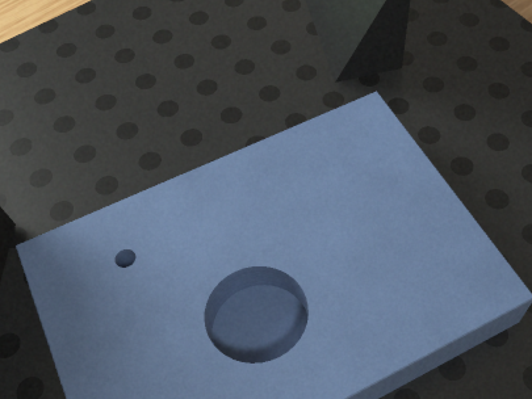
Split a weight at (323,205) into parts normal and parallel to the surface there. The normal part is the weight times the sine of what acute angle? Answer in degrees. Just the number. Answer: 90
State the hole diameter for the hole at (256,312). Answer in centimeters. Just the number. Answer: 4.2
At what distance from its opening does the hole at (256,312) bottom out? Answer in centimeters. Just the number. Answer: 1.9
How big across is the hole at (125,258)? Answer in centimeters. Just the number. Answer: 0.9
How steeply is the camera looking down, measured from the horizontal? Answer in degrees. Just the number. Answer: 57
